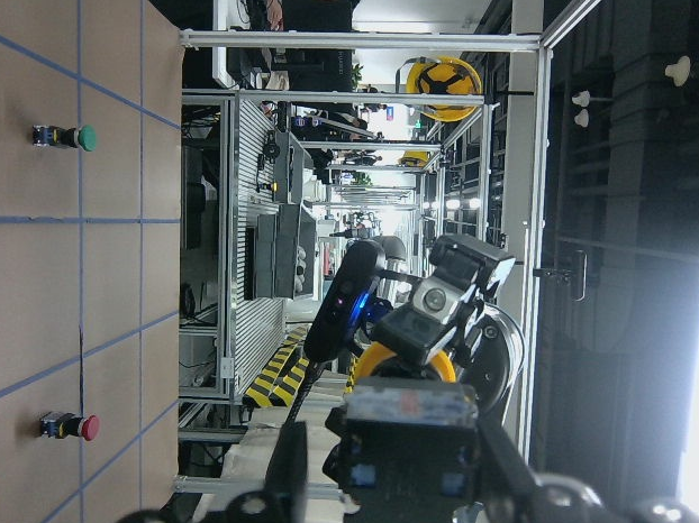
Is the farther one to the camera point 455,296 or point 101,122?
point 101,122

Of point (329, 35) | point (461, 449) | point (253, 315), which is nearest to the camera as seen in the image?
point (461, 449)

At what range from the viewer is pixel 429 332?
22.9cm

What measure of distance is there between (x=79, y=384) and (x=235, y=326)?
110.7 cm

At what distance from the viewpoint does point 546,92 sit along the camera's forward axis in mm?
1343

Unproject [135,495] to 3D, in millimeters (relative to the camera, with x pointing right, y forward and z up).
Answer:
(-475, 1156, -521)

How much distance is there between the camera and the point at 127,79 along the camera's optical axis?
1048 millimetres

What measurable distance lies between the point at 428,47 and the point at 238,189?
38.61 inches

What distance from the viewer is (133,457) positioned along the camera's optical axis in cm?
113.6

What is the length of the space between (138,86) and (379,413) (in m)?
1.133

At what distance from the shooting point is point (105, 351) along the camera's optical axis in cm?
99.4

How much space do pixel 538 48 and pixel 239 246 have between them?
1251 millimetres

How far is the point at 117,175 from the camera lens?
3.341 feet

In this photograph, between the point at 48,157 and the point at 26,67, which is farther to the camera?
the point at 48,157

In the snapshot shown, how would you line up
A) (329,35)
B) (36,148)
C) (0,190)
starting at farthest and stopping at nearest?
(329,35), (36,148), (0,190)

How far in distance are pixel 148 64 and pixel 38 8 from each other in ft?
1.270

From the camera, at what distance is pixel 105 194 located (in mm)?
971

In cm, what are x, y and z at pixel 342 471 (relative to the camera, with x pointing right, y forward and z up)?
(-0.2, 13.4, -5.4)

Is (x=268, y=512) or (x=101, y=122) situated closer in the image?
(x=268, y=512)

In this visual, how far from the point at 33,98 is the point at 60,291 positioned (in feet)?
0.982

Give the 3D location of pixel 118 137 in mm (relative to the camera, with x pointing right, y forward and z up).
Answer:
(-451, 1018, 243)

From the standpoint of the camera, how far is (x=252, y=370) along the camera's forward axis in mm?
2338

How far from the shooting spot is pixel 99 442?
0.987 m
